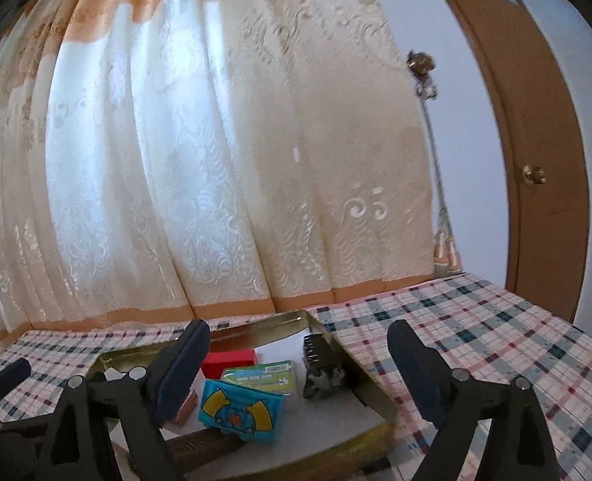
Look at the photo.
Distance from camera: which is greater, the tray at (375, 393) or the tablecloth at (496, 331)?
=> the tablecloth
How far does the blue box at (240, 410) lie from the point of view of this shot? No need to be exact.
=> 6 inches
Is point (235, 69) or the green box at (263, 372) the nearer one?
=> the green box at (263, 372)
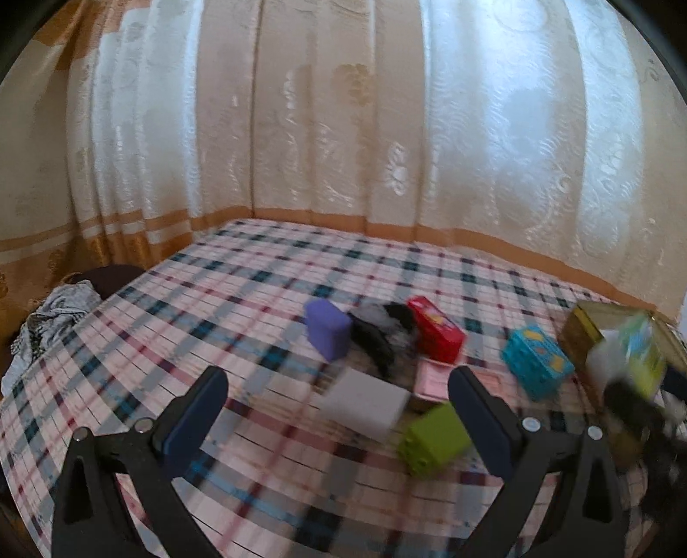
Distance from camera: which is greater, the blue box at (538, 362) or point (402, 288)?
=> point (402, 288)
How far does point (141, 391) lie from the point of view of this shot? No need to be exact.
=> 6 inches
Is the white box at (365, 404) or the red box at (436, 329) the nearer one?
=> the white box
